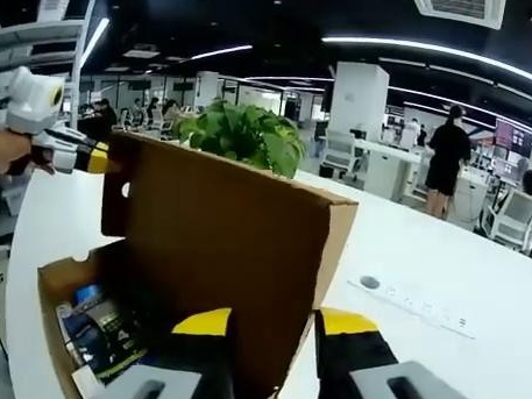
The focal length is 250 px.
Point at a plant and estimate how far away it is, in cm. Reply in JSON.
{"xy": [245, 136], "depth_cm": 60.2}
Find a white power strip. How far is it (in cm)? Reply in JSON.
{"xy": [412, 303], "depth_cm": 37.6}
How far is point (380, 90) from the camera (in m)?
4.891
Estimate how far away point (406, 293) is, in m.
0.400
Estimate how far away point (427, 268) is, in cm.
48.5
